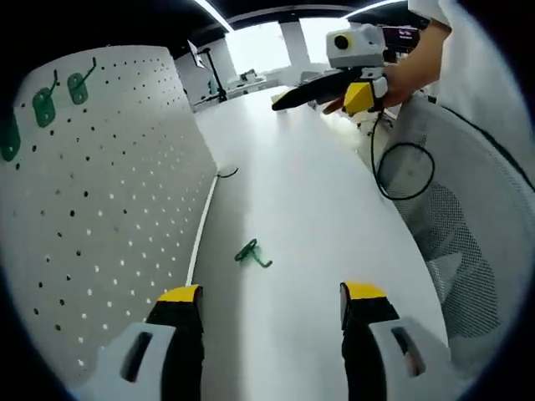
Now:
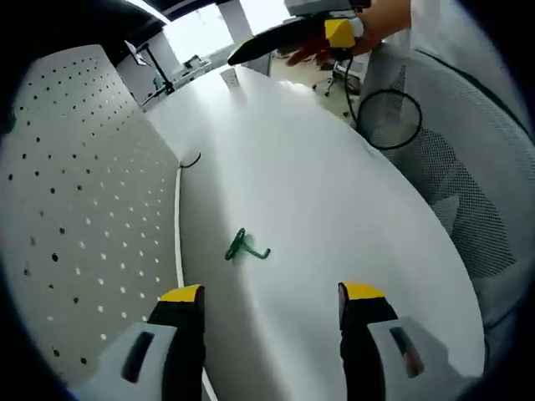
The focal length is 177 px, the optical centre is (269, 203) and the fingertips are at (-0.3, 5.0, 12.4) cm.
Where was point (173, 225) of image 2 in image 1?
[197, 228]
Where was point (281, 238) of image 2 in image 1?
[284, 254]
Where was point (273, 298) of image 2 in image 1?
[270, 306]
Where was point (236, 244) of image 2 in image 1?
[246, 250]
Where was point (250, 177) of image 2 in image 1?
[274, 199]
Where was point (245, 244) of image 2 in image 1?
[254, 252]
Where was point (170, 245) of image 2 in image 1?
[190, 246]
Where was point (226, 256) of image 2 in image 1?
[236, 258]
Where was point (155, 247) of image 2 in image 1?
[175, 247]
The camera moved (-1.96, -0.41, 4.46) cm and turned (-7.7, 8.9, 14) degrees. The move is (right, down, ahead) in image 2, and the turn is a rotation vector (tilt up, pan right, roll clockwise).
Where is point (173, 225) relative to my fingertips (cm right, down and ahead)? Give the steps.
Match in image 1: (197, 228)
Lens distortion: too large to triangulate
Depth ≈ 26.0 cm
Right of the camera ≈ -15.9 cm
Down from the camera ≈ 3.5 cm
From the fingertips = (right, down, depth) − fingertips = (-15.9, 3.5, 26.0) − (-0.3, 5.0, 12.4) = (-15.6, -1.5, 13.6) cm
Between the fingers? no
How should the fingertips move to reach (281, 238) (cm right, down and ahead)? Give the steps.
Match in image 1: (284, 254)
Lens distortion: too large to triangulate
Depth ≈ 21.0 cm
Right of the camera = (x − centre x) × depth ÷ focal length = (281 − 269) × 21.0 ÷ 177 = 1.4 cm
Down from the camera = (y − centre y) × depth ÷ focal length = (238 − 203) × 21.0 ÷ 177 = 4.2 cm
From the fingertips = (right, down, depth) − fingertips = (1.4, 4.2, 21.0) − (-0.3, 5.0, 12.4) = (1.7, -0.8, 8.6) cm
Between the fingers? no
